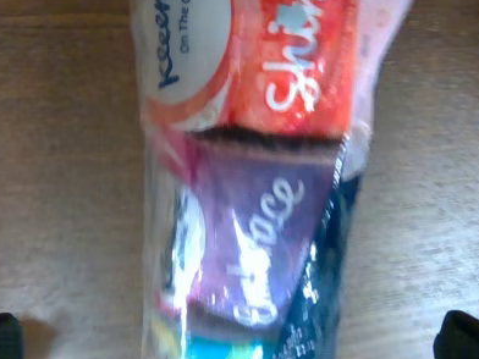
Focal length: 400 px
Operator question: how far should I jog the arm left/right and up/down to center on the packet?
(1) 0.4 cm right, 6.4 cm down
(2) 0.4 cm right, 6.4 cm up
2

